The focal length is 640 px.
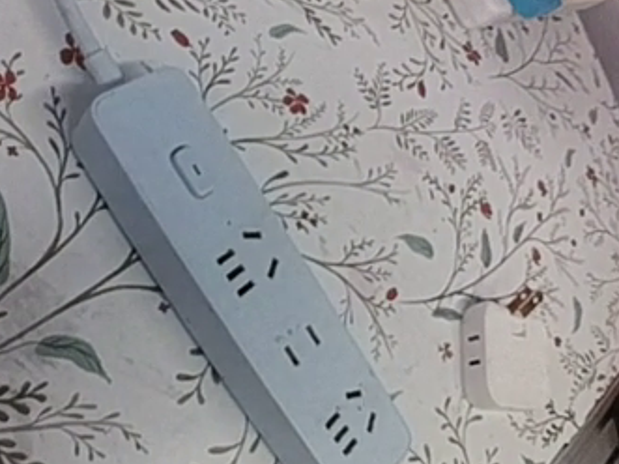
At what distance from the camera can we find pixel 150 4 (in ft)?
0.828

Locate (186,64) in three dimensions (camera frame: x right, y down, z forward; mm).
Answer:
(-51, -70, 256)

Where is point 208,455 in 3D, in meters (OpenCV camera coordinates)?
(-0.035, 0.080, 0.216)

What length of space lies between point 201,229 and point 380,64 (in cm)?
17.9

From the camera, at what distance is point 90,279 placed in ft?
0.674

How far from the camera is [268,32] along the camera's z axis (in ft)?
0.961

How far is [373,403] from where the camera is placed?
0.234 m

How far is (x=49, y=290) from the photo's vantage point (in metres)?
0.195

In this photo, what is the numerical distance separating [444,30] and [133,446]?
0.319 m

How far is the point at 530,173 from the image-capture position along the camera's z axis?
1.374 ft

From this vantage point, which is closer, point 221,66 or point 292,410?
point 292,410

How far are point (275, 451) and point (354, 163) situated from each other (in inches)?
5.58

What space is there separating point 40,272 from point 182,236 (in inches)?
1.92

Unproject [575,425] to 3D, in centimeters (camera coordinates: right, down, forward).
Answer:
(17.3, 12.5, 37.7)

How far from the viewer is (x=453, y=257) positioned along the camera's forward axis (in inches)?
13.23

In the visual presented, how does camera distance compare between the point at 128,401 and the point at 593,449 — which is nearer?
the point at 128,401

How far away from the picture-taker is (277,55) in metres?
0.292

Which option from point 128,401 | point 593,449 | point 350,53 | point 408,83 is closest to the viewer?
point 128,401

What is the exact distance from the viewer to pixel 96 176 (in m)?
0.209

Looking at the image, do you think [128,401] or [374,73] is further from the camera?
[374,73]

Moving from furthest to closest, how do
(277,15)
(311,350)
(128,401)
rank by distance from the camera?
(277,15), (311,350), (128,401)

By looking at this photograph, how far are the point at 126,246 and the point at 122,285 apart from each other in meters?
0.014

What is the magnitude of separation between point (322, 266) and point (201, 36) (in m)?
0.113
